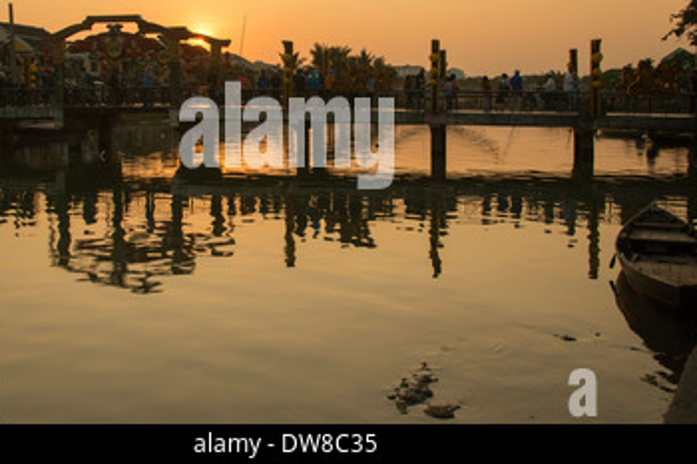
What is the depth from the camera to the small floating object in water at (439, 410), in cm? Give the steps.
Opposite edges: (423, 409), (459, 409)
Real span across the line of sight: about 37.6 cm
Apparent span = 459 - 423 = 36 px
Focal length: about 800 px
Depth = focal length * real span / apparent span = 800 * 37.6 / 36 = 835.6 cm
